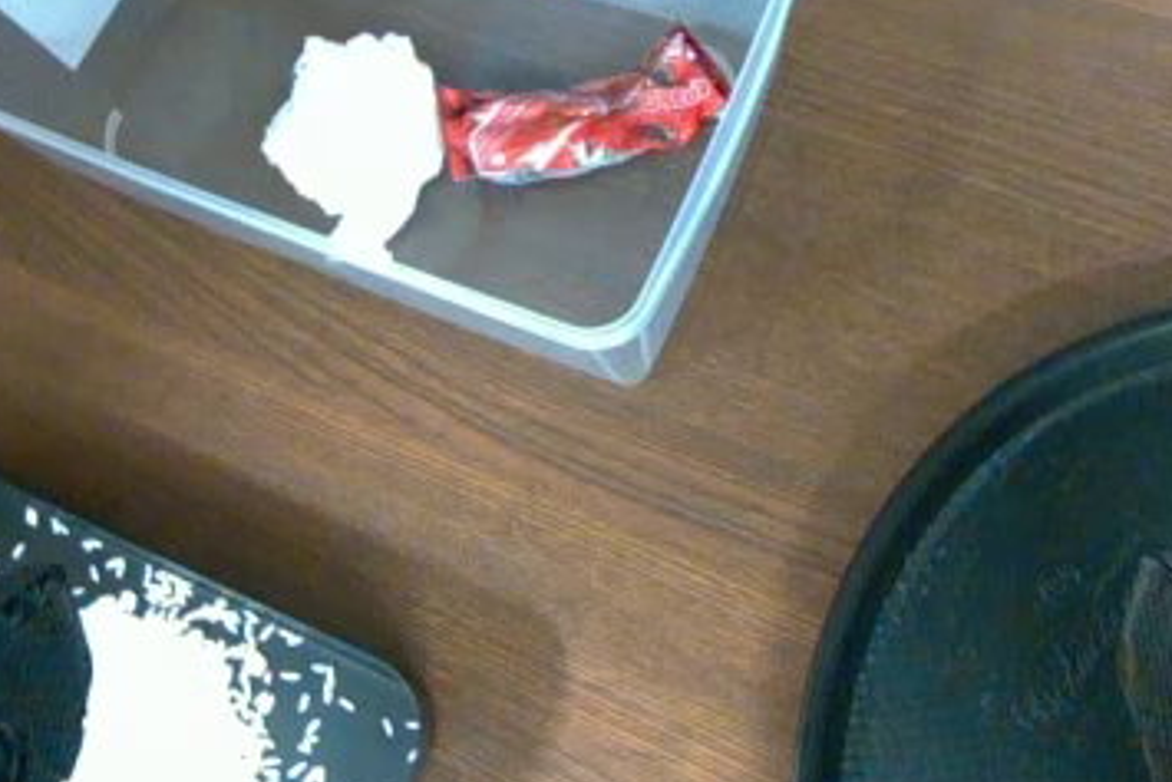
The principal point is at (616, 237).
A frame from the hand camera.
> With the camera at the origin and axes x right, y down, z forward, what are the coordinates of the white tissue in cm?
-10.9, -3.8, 44.4
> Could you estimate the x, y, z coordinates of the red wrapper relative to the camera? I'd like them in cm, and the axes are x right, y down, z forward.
-2.6, -4.2, 43.2
